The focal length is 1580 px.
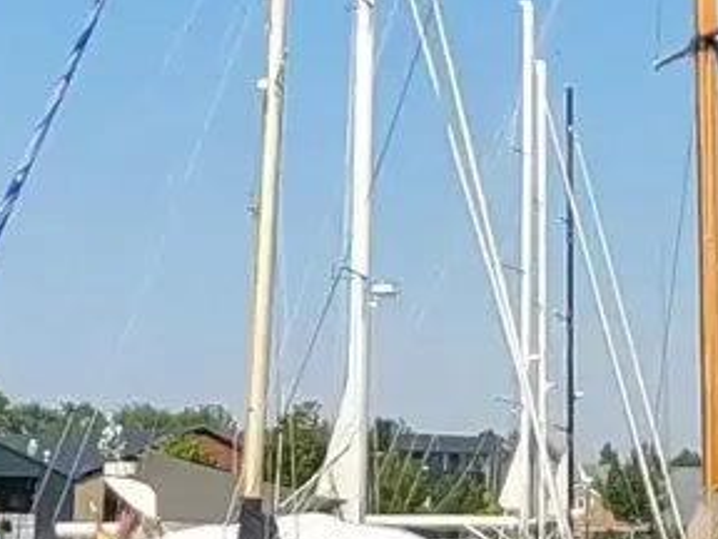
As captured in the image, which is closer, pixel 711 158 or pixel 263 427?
pixel 711 158

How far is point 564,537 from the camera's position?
26.1m

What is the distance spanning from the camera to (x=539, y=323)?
34822mm

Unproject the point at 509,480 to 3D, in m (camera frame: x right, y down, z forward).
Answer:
(3.11, 4.36, 32.38)

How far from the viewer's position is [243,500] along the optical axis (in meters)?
17.3

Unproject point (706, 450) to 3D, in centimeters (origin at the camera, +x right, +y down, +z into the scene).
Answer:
(300, 156, 1337)

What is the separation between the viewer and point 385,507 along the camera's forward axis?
42967mm

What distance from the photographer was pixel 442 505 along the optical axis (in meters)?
46.1

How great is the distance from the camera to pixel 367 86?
82.0ft

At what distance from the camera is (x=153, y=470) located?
55.1 m

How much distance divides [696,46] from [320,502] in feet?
41.1

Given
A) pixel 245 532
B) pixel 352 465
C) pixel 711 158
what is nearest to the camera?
pixel 711 158

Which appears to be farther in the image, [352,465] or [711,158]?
[352,465]

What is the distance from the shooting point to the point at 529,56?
117ft

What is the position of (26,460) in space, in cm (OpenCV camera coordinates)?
(-1288, 745, 6271)

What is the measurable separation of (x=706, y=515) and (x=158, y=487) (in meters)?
42.7

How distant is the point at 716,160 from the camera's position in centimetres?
1362

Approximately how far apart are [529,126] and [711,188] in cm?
2192

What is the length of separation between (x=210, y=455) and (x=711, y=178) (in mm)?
62270

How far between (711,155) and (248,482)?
6.79 metres

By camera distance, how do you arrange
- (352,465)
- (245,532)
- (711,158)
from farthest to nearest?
1. (352,465)
2. (245,532)
3. (711,158)

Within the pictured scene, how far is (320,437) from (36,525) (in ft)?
57.4
